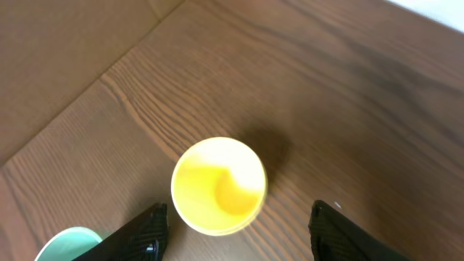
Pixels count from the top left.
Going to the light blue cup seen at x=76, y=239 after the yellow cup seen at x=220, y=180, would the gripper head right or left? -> left
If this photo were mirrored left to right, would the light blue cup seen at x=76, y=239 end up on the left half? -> no
